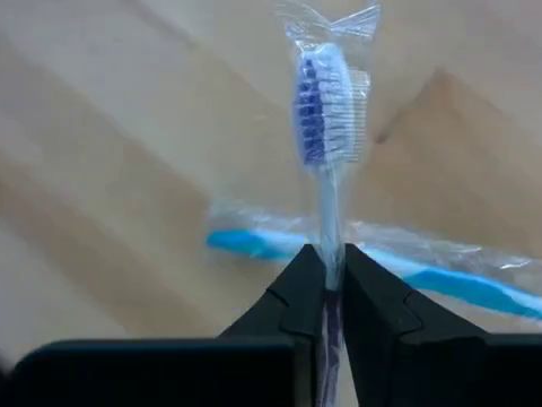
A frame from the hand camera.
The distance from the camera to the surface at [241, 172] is 14.5 cm.
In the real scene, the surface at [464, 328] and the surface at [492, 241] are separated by 7.9 cm, point to point.
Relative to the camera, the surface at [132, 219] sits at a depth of 16.3 cm.
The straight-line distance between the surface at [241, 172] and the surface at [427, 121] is 7.1 cm.
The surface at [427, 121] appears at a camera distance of 12.3 cm.
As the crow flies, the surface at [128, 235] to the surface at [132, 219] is 0.8 cm.
